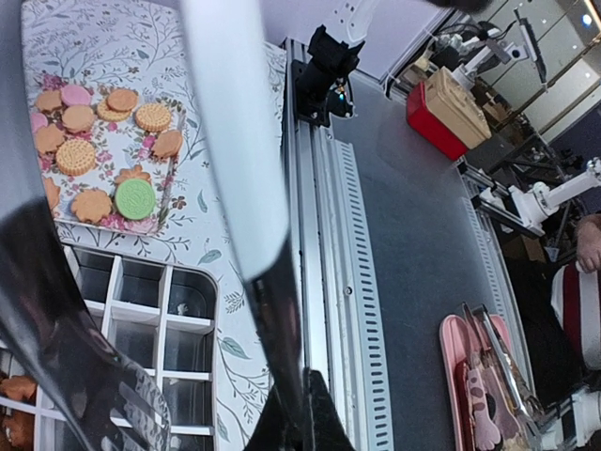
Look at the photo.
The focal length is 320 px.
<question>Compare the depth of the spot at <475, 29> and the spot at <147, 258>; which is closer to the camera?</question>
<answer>The spot at <147, 258>.</answer>
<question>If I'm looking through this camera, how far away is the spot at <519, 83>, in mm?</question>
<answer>3826 mm.</answer>
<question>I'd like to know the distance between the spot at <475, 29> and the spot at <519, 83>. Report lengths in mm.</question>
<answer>4684 mm.</answer>
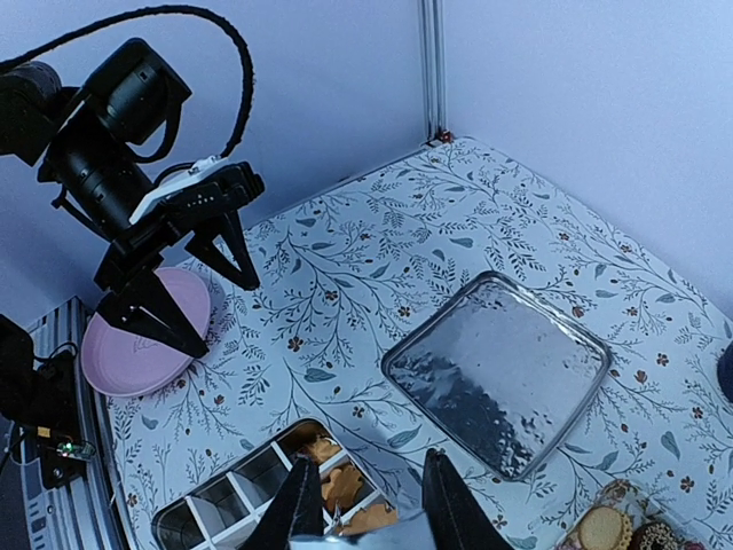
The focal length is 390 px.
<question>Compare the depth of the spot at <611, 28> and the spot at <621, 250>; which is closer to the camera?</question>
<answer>The spot at <611, 28>.</answer>
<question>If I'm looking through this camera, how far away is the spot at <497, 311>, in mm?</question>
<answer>415 mm.</answer>
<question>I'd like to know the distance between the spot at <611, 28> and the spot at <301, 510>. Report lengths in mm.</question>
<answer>542 mm.</answer>
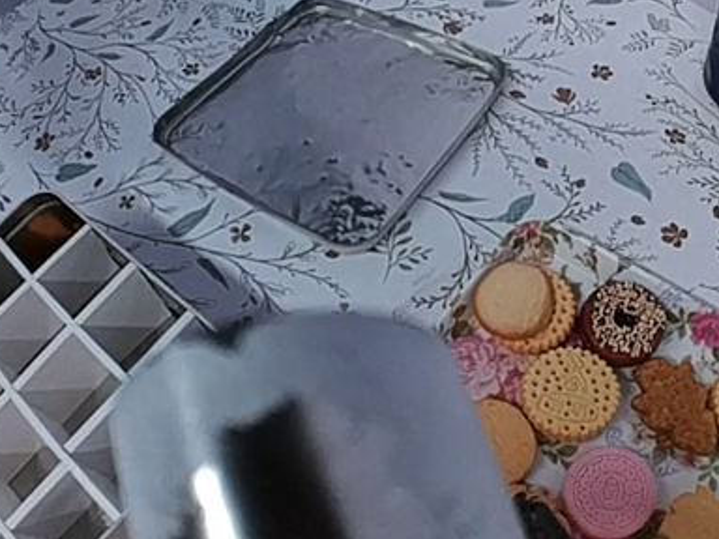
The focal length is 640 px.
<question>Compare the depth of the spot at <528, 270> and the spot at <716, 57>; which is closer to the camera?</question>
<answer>The spot at <528, 270>.</answer>
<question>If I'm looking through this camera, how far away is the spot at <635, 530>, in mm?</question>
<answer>248 mm.</answer>
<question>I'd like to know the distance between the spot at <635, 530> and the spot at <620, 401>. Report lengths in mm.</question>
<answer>65 mm.</answer>
